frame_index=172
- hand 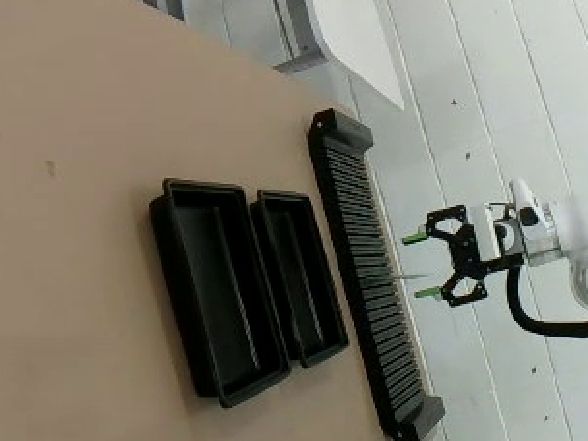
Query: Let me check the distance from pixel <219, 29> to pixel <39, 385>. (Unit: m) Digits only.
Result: 2.233
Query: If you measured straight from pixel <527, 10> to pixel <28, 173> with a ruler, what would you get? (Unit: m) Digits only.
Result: 1.978
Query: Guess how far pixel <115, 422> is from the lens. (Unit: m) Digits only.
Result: 0.459
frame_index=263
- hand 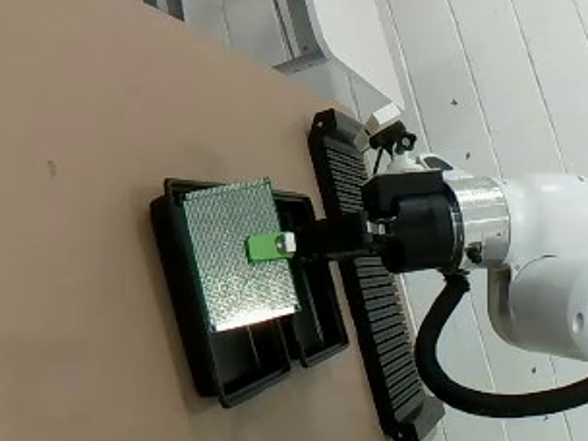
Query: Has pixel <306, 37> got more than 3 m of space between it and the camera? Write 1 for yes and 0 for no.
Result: 0
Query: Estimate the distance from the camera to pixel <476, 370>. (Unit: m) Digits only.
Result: 2.045
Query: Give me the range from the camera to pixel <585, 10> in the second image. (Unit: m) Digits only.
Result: 2.010
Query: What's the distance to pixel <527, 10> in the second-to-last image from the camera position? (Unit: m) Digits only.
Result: 2.086
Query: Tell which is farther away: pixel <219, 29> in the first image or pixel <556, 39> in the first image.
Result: pixel <219, 29> in the first image
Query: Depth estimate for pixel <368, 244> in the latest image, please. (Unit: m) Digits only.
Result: 0.603
